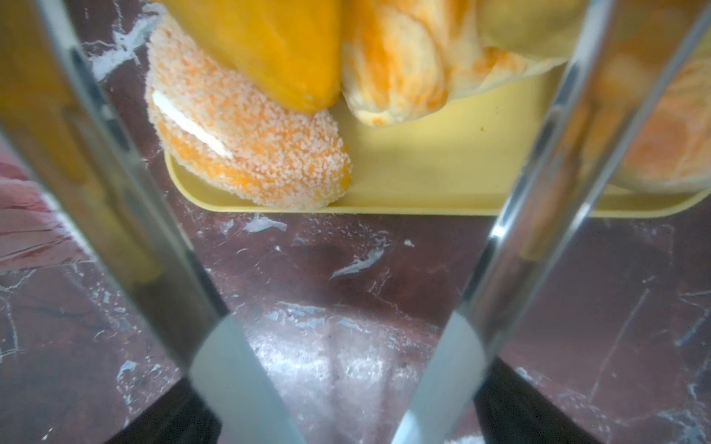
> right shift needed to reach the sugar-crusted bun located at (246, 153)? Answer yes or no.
no
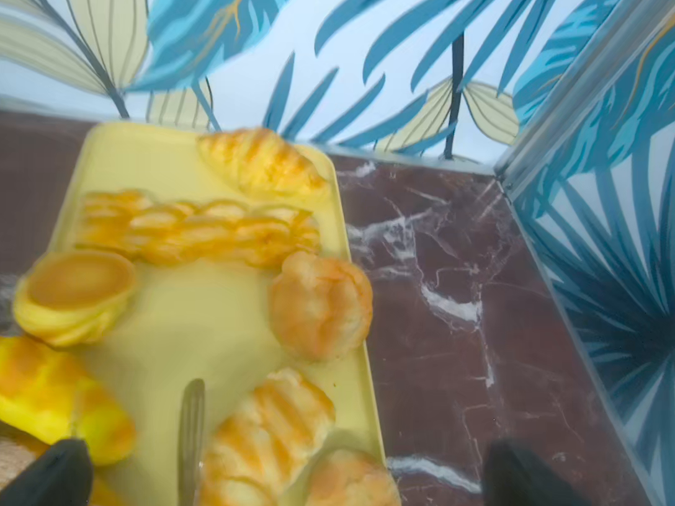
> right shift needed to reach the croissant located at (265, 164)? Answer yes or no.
no
